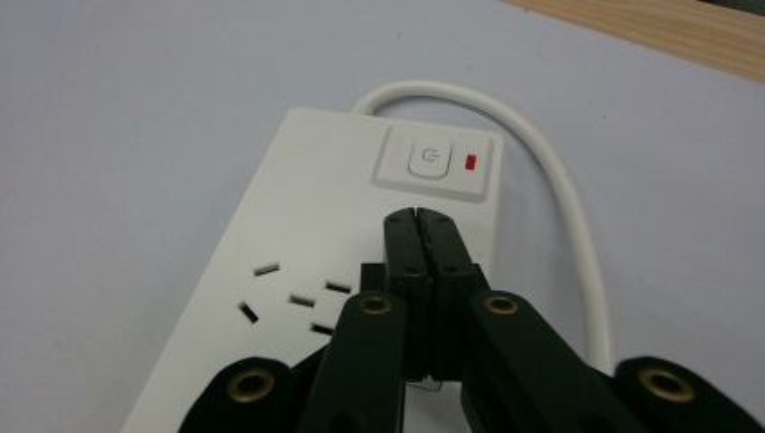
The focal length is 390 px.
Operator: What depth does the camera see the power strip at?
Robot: 0.137 metres
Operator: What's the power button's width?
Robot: 0.013 metres
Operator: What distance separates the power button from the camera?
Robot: 0.135 metres
